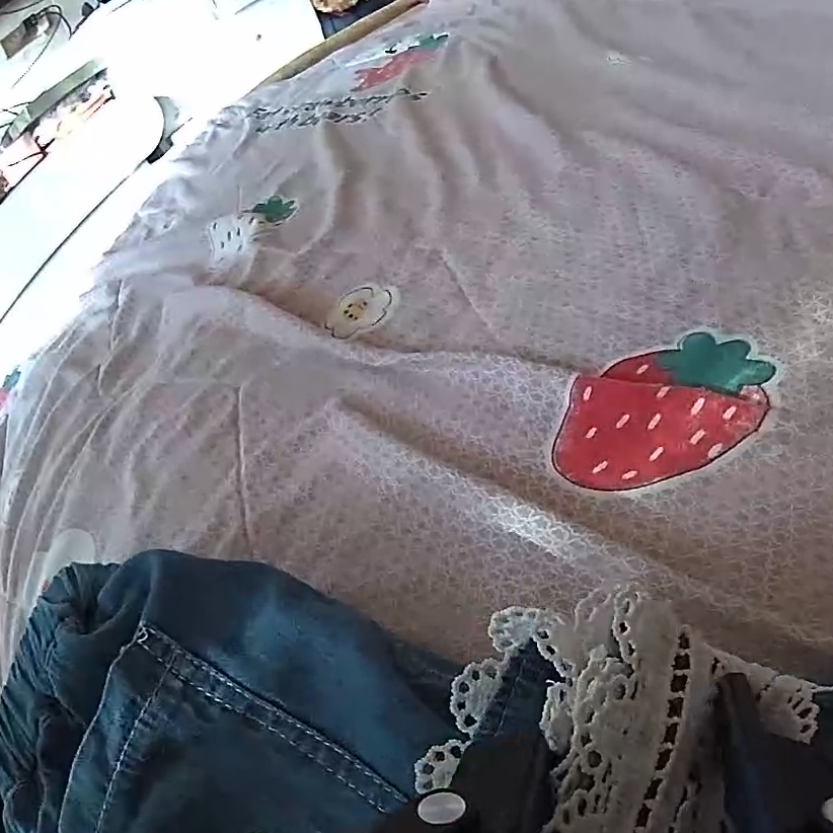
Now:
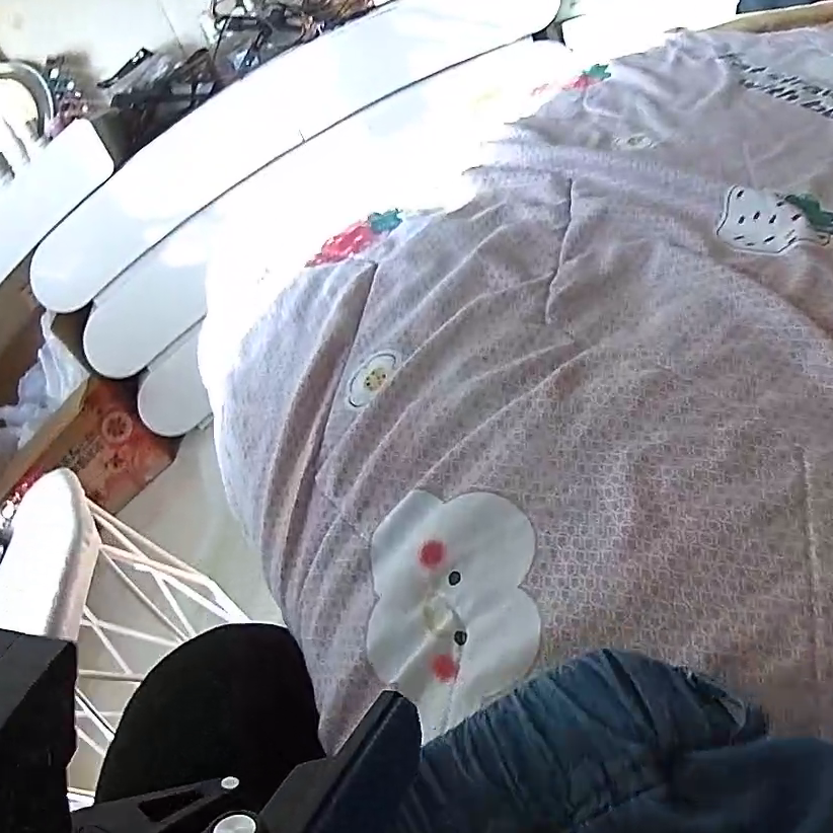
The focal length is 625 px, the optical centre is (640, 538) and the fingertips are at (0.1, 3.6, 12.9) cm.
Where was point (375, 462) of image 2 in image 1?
[16, 550]
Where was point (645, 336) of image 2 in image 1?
[151, 368]
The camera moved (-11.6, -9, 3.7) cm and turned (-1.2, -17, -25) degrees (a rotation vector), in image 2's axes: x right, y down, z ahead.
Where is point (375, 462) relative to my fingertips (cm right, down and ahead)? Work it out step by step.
In image 1: (16, 550)
Lens distortion: too large to triangulate
Depth by eye ≈ 24.7 cm
Right of the camera ≈ -11.2 cm
Down from the camera ≈ -3.2 cm
Offset = (right, down, depth) − fingertips = (-11.2, -3.2, 24.7) − (0.1, 3.6, 12.9) = (-11.3, -6.8, 11.8) cm
Between the fingers? no
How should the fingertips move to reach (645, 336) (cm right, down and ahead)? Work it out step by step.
In image 1: (151, 368)
Lens distortion: too large to triangulate
Depth by eye ≈ 25.5 cm
Right of the camera ≈ 0.2 cm
Down from the camera ≈ -8.5 cm
Offset = (right, down, depth) − fingertips = (0.2, -8.5, 25.5) − (0.1, 3.6, 12.9) = (0.1, -12.1, 12.6) cm
Between the fingers? no
